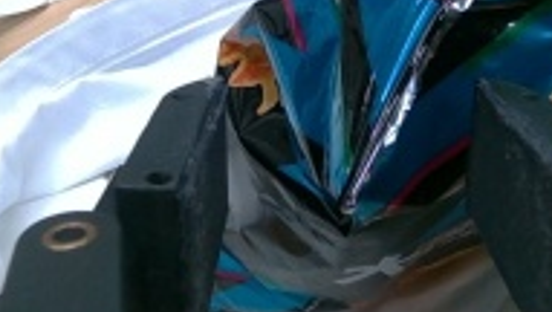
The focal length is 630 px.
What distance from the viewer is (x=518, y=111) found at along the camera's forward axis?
3.53 inches

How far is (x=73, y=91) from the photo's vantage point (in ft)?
0.963

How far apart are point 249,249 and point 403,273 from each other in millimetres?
46

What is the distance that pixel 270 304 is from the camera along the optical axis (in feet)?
0.718

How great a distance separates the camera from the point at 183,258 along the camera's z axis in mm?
78

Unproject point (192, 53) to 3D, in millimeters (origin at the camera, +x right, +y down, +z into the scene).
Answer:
(-43, -53, 320)

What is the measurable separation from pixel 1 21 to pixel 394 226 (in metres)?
0.381

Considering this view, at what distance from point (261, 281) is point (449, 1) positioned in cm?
13.2

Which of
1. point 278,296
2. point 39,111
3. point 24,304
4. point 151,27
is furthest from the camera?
point 151,27

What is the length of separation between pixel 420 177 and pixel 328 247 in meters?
0.044

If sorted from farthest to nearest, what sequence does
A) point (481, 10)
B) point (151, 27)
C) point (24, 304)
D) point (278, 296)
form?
1. point (151, 27)
2. point (278, 296)
3. point (481, 10)
4. point (24, 304)

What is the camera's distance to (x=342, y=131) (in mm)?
105

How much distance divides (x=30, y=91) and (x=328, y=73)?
212 mm

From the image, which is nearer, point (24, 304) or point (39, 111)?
point (24, 304)

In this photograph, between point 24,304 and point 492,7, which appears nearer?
point 24,304

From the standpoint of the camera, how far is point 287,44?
127mm

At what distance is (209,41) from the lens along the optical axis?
1.055 feet

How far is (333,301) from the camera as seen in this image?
19.9 cm

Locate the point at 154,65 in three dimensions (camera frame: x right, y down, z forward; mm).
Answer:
(-61, -46, 316)

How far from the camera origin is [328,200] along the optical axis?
0.123 meters

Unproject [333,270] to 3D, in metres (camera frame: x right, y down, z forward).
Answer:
(0.014, 0.028, 0.157)

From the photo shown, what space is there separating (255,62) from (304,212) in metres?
0.042
